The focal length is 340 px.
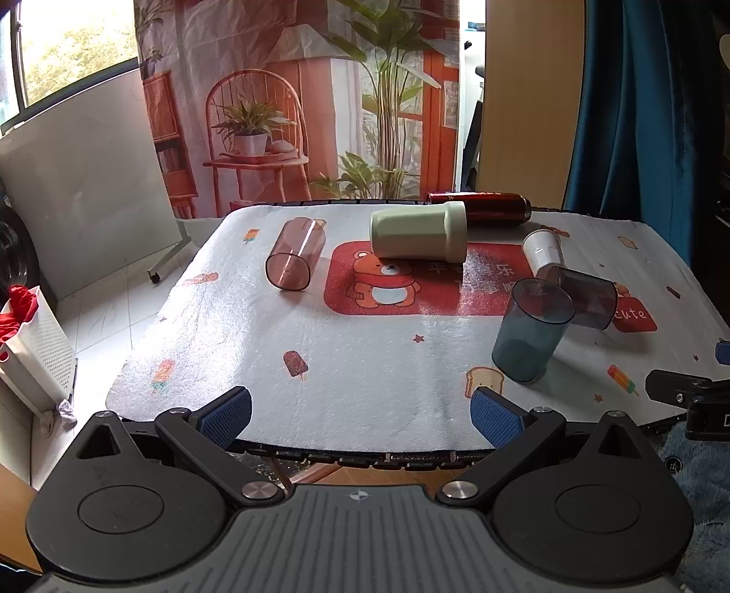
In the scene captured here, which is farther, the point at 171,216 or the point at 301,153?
the point at 171,216

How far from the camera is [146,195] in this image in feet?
4.589

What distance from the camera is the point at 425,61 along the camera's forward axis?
764 mm

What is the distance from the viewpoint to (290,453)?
28.6cm

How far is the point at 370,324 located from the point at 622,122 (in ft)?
2.307

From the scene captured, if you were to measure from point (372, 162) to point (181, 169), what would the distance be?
0.813 m

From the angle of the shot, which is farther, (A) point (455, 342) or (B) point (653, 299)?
(B) point (653, 299)

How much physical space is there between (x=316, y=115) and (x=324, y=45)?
241 millimetres

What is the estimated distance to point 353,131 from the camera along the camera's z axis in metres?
0.972

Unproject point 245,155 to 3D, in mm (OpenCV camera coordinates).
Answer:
(-418, -563, 1116)

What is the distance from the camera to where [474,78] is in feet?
3.453

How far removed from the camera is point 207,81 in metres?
0.928

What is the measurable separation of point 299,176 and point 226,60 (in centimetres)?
51.5

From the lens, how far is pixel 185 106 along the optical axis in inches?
39.71

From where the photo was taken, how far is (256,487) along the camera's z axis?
0.199 feet

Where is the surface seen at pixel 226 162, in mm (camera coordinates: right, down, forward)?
(-511, -561, 1151)

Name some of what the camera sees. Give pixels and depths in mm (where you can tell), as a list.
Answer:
- white paper cup (542, 248): 433 mm
- blue see-through cup (532, 330)
- white basket (37, 356)
- cartoon-print cloth (320, 346): 380 mm
- pale green cup (418, 230): 452 mm
- pink see-through cup (294, 252)

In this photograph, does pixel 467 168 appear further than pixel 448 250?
Yes
